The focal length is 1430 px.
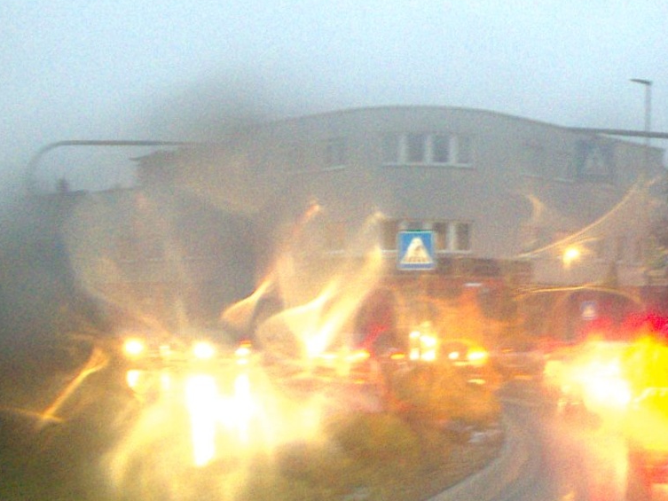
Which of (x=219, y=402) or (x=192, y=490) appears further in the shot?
(x=219, y=402)

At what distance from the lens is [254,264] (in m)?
68.9

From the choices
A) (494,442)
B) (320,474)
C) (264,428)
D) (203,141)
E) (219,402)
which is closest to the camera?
(320,474)

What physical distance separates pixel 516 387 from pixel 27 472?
23.5 meters

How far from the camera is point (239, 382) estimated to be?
48.9 meters

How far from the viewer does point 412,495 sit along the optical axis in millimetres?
11764

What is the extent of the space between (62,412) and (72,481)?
1.00 ft

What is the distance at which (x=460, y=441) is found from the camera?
17285mm

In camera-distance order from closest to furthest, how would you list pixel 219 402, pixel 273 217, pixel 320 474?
1. pixel 320 474
2. pixel 219 402
3. pixel 273 217

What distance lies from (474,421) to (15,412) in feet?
44.0

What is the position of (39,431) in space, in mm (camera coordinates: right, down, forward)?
(-1330, 787, 6716)

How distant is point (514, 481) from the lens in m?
15.0

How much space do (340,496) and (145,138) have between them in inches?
1016

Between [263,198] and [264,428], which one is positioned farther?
[263,198]

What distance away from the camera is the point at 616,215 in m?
70.8

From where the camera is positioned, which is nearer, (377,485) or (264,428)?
(377,485)

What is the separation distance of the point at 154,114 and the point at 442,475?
75.3 ft

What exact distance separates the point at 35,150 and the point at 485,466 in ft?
73.5

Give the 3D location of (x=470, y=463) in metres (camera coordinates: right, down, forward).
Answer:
(1.47, 2.20, 15.41)

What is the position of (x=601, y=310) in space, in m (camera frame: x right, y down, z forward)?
(11.68, 2.51, 61.90)

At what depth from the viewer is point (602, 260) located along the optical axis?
69.9 metres

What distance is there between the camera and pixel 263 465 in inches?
456

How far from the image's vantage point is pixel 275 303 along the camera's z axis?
222 ft
